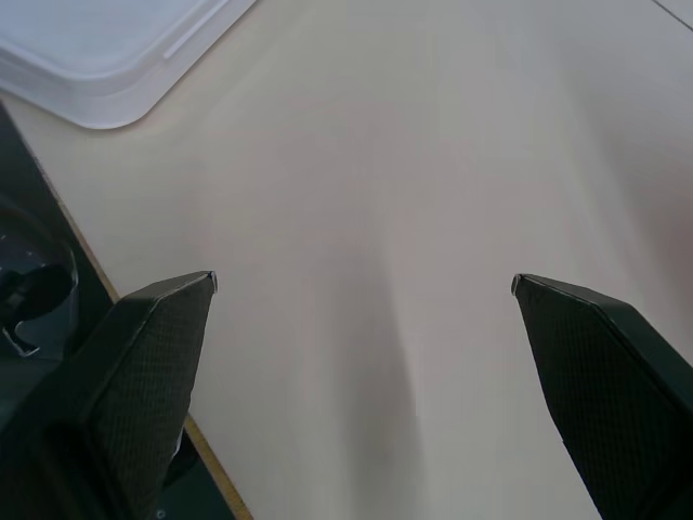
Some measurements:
- What's the distance to the spot at (156, 457) from the camera position? (Unit: centimeters)
= 6.7
- Can you tell how far the spot at (188, 310) is from the camera? (Unit: centimeters)
= 8.4
- Need the camera-distance difference: the spot at (350, 340) minus the spot at (619, 313). (Unit: centimeters)
= 8.3
- distance camera the spot at (345, 256)
(Unit: centimeters)
= 16.7
- I want to know how far the spot at (230, 488) is from the camera. (Unit: centimeters)
= 12.5
